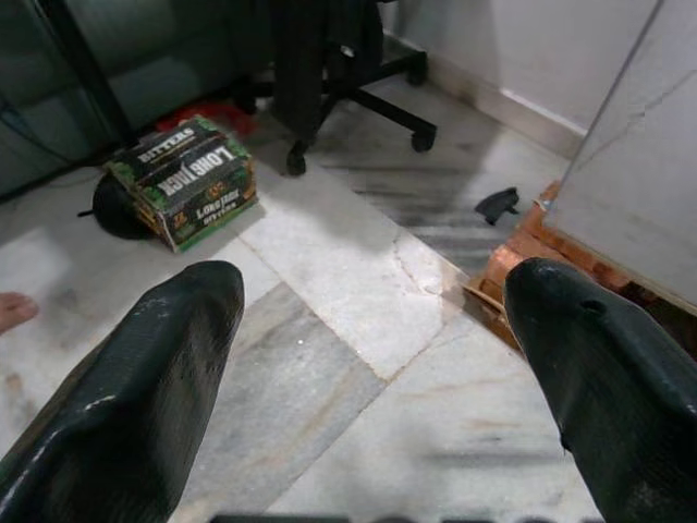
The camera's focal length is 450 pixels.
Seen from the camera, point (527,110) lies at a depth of 112.6 cm.
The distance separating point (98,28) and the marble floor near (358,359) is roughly 84.3 cm.
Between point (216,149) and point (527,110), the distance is 77.6 cm.
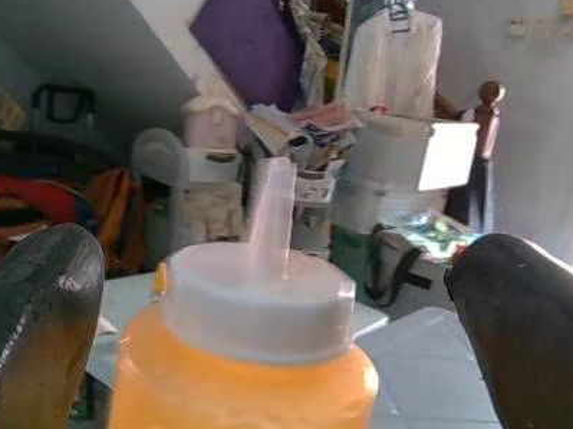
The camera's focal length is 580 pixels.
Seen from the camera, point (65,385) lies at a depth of 8.1 cm.
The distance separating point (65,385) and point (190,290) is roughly 2.3 cm.
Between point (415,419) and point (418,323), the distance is 21.0 cm.
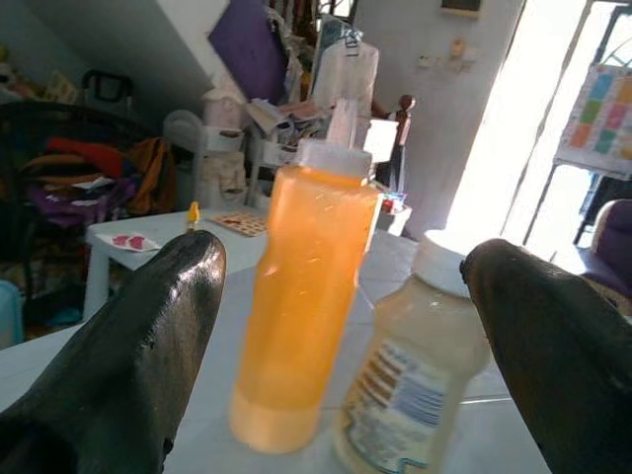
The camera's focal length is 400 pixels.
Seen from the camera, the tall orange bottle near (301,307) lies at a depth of 20.1 cm.
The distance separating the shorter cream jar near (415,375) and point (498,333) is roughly 10.9 cm.
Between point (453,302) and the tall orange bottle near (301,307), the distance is 7.2 cm.
